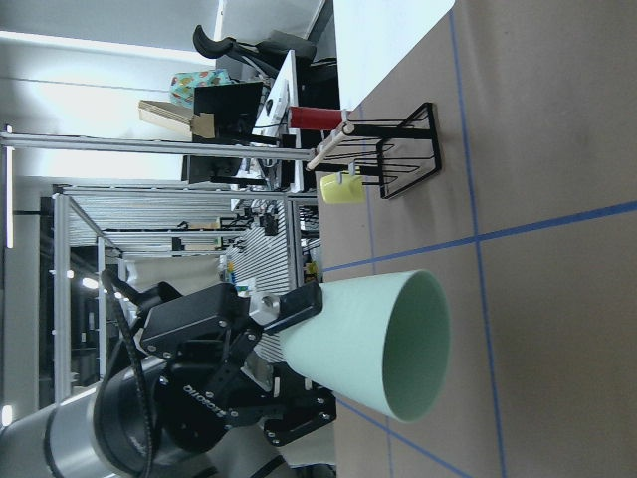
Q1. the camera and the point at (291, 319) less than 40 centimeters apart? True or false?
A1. true

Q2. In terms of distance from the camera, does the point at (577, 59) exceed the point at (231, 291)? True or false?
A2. true

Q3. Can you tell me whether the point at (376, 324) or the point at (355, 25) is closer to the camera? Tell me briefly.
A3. The nearer one is the point at (376, 324).

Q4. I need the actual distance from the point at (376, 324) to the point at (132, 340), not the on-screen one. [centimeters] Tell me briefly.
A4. They're about 17.8 centimeters apart.

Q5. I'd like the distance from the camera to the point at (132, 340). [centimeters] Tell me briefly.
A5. The point at (132, 340) sits about 32.3 centimeters away.

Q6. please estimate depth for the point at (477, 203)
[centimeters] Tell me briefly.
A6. I'd estimate 73.6 centimeters.

